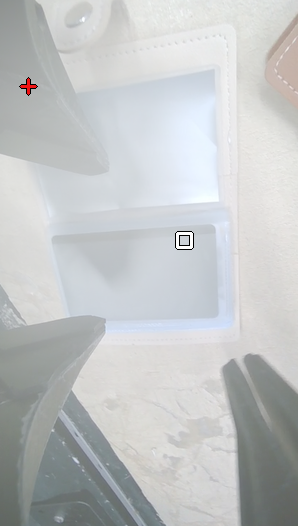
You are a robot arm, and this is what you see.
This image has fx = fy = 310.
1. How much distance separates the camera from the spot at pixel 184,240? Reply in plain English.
The spot at pixel 184,240 sits about 158 mm away.
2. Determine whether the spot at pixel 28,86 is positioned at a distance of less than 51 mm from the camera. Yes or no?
no
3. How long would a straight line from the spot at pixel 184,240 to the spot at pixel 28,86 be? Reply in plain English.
About 102 mm.
